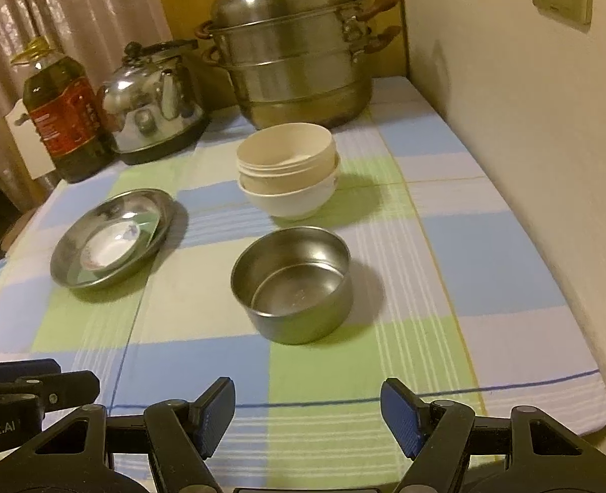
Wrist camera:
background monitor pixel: not in view
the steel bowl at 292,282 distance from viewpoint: 39.6 centimetres
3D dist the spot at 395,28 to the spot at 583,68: 39.1 centimetres
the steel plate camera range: 53.5 centimetres
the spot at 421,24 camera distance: 63.3 centimetres
